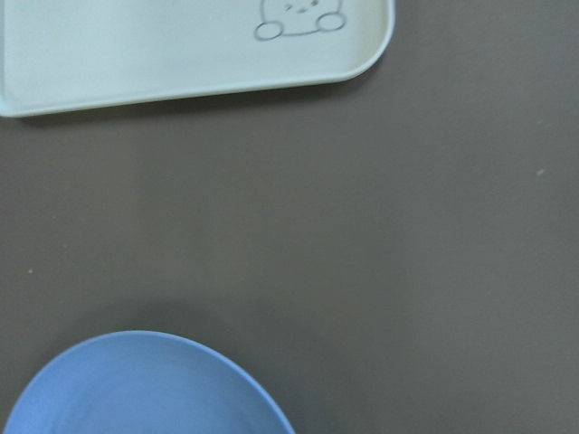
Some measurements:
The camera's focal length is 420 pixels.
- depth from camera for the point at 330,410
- The image puts the point at 330,410 at a depth of 264 mm.
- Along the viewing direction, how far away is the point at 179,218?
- The camera depth at the point at 179,218 is 290 mm.
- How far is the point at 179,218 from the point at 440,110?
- Measured point to point, the point at 179,218 and the point at 440,110 are 184 mm apart.
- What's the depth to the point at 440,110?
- Judging by eye, the point at 440,110 is 255 mm from the camera.
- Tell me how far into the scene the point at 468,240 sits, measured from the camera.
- The depth of the point at 468,240 is 250 mm.
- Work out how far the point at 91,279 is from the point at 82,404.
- The vector from the point at 91,279 to the point at 82,404 has a length of 87 mm.
